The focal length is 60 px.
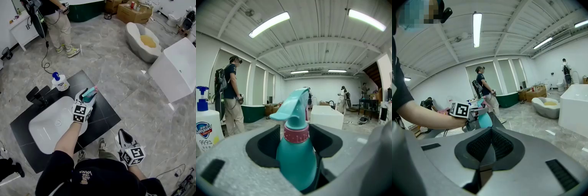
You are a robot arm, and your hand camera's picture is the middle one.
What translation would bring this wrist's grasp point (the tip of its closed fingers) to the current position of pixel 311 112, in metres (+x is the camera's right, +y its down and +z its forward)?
(0.424, 0.312, 1.248)

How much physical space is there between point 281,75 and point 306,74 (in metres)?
1.991

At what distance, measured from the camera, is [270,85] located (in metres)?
3.741

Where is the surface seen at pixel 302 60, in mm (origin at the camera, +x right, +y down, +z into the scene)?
(485, -2044, 2808)

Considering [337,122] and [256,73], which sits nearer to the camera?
[337,122]

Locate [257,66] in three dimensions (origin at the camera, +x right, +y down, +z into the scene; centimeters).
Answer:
(-192.8, -165.1, 252.7)

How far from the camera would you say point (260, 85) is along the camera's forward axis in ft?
9.639

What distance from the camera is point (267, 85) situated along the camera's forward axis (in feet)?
10.912

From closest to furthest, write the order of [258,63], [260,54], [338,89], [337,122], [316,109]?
[337,122] < [316,109] < [260,54] < [258,63] < [338,89]

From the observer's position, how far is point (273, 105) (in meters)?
2.836

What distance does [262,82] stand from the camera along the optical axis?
9.911 feet

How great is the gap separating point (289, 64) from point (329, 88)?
10.667ft

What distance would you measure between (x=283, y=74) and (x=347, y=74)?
508.0 centimetres

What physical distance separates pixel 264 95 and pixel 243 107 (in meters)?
1.676

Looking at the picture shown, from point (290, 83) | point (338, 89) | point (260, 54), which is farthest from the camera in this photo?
point (290, 83)

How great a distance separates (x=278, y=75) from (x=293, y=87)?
1543mm

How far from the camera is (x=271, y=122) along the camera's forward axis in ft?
6.401

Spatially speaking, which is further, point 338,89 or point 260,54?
point 338,89

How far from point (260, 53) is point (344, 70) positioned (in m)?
4.620

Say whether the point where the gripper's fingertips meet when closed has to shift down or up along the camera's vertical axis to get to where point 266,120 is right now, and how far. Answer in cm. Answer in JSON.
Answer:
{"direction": "down", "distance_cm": 85.3}

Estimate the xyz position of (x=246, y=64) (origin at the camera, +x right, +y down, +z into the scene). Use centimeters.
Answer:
(-215.6, -148.5, 193.2)

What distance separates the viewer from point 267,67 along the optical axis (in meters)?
3.098

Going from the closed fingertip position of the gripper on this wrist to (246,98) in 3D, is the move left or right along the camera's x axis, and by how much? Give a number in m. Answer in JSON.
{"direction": "left", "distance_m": 2.176}

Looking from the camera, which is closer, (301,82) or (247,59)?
(247,59)

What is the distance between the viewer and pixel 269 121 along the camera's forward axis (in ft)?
6.743

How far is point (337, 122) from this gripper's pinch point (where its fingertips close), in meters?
1.430

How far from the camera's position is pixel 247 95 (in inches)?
87.19
